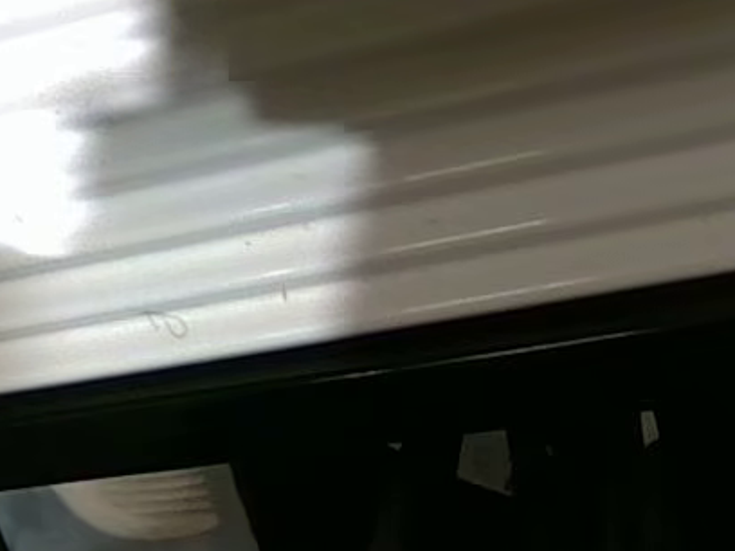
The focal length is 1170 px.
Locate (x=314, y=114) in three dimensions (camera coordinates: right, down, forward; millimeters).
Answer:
(-3, -11, 83)

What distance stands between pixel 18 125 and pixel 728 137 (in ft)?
0.17

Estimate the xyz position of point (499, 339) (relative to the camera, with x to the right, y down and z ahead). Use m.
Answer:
(0.010, 0.005, 0.088)

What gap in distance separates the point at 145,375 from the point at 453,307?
27mm

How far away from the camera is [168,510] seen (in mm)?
174

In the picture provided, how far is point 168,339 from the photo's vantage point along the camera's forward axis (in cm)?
9.6

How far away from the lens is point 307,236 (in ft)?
0.29

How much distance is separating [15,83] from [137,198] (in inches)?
0.47

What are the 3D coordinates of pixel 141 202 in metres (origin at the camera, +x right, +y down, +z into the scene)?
(-0.017, -0.006, 0.090)

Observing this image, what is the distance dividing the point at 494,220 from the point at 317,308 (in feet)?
0.05

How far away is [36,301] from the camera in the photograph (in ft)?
0.32

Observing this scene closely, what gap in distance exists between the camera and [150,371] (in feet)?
0.32

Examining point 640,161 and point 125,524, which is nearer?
point 640,161

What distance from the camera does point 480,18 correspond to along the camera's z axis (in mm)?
77

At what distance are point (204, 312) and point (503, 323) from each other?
24 mm

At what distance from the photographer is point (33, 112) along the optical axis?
8.8cm

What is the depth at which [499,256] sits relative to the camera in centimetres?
8.6

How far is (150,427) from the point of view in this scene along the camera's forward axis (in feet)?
0.32
